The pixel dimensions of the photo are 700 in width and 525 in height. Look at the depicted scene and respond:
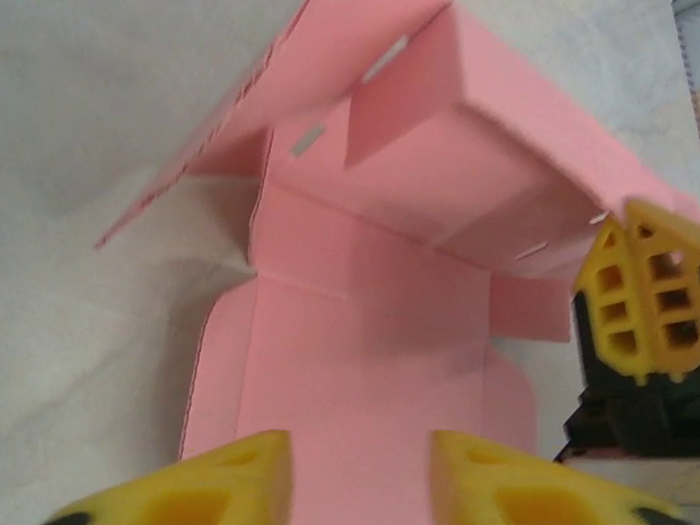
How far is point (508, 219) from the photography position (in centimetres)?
23.6

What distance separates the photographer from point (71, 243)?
16.3 centimetres

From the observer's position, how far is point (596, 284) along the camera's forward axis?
0.630 feet

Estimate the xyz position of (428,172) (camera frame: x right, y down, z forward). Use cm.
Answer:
(3.1, -3.5, 20.1)

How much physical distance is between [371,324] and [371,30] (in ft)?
0.426

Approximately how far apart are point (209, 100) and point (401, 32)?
0.290 feet

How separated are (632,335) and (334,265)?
0.120 metres

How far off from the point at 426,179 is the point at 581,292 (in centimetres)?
7.4

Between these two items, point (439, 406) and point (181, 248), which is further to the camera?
point (439, 406)

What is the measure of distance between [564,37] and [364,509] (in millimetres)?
382

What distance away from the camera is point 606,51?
0.459m

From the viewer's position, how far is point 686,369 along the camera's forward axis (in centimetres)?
16.8

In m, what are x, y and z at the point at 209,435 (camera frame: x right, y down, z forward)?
(-0.049, 0.060, 0.180)

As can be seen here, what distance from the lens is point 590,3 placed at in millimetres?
455

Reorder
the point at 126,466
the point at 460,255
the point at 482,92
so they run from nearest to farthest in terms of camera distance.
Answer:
1. the point at 482,92
2. the point at 126,466
3. the point at 460,255

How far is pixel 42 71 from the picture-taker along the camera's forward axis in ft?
0.543

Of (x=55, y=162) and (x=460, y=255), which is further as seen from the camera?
(x=460, y=255)

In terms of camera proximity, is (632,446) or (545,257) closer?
(632,446)

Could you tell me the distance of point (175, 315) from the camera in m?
0.179

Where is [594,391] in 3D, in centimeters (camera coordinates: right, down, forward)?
(9.1, 4.8, 19.0)

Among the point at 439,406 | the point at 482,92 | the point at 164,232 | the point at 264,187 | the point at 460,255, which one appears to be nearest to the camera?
the point at 482,92

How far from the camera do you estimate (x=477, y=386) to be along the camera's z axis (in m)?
0.272

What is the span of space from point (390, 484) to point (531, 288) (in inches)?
5.39
